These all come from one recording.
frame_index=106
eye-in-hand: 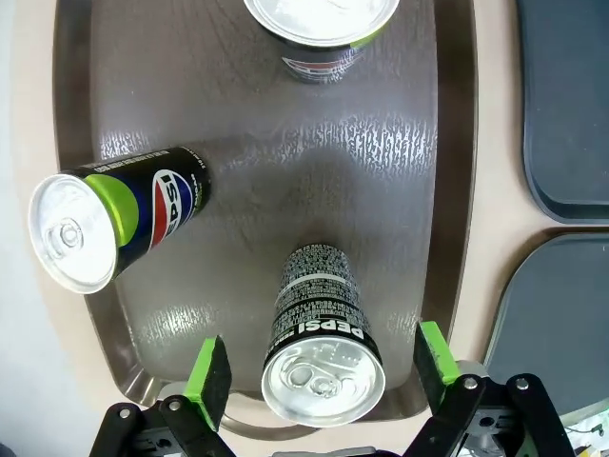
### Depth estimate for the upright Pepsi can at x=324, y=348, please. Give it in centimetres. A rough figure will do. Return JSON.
{"estimate_cm": 13}

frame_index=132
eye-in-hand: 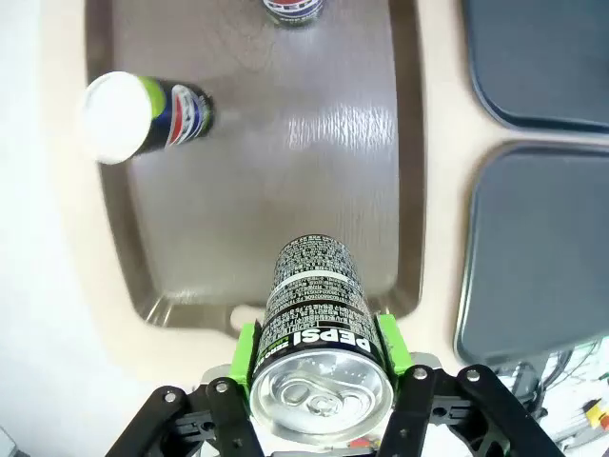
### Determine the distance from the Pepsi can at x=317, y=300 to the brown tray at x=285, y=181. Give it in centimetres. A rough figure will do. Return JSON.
{"estimate_cm": 16}

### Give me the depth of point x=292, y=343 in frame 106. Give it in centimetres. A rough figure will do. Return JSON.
{"estimate_cm": 13}

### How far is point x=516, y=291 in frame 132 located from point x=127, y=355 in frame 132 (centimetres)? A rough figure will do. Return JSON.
{"estimate_cm": 48}

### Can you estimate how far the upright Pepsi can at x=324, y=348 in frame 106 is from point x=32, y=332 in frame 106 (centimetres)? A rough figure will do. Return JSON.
{"estimate_cm": 37}

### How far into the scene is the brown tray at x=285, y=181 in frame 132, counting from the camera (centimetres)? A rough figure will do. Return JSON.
{"estimate_cm": 30}

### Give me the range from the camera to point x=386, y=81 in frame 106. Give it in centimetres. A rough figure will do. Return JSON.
{"estimate_cm": 20}

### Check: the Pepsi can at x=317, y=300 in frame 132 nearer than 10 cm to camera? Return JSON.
{"estimate": false}

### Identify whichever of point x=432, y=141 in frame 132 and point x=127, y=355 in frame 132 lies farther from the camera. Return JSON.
{"estimate": "point x=127, y=355 in frame 132"}

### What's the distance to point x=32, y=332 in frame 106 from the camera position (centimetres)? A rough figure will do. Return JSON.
{"estimate_cm": 30}

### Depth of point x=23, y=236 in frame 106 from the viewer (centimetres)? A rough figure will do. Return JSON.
{"estimate_cm": 25}

